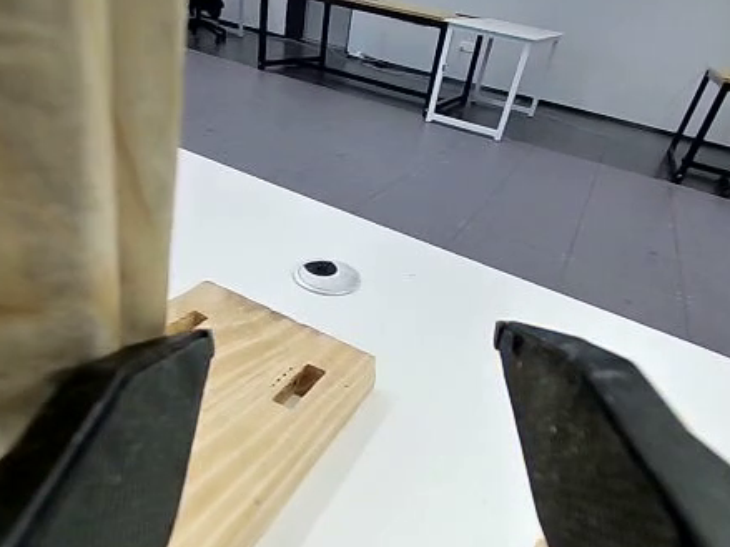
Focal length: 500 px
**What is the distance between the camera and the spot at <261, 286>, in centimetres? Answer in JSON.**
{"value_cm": 40.2}

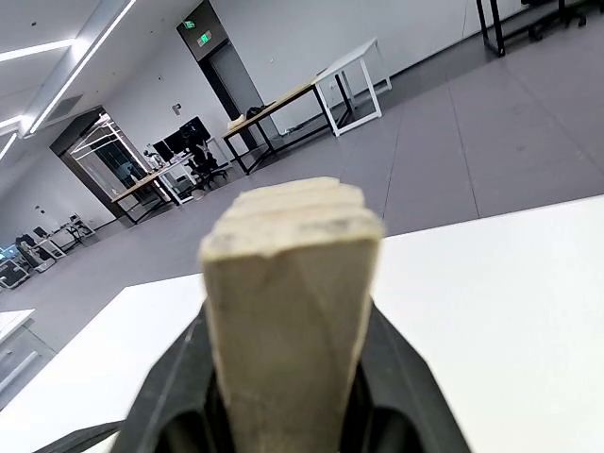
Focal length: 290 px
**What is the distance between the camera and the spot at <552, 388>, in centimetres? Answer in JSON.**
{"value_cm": 20.9}

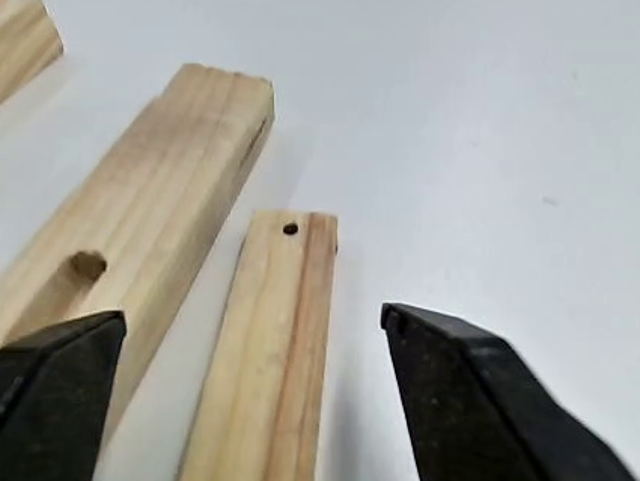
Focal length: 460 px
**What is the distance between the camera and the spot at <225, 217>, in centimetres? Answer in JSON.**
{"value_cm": 16.0}

